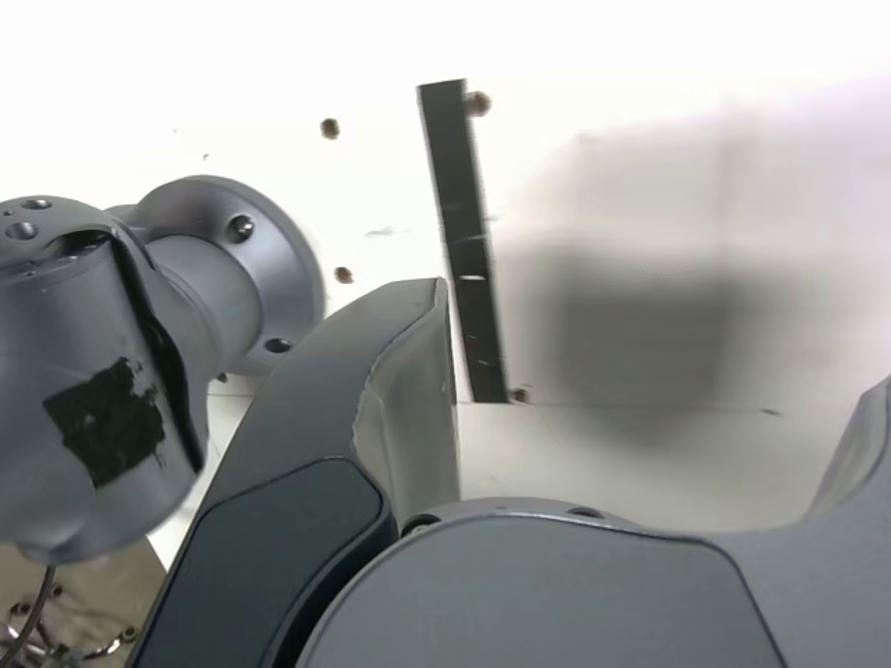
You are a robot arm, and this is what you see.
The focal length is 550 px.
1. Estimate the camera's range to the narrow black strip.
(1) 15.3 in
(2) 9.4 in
2
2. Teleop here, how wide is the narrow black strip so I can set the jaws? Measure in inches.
0.7 in
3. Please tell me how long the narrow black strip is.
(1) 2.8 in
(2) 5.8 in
2
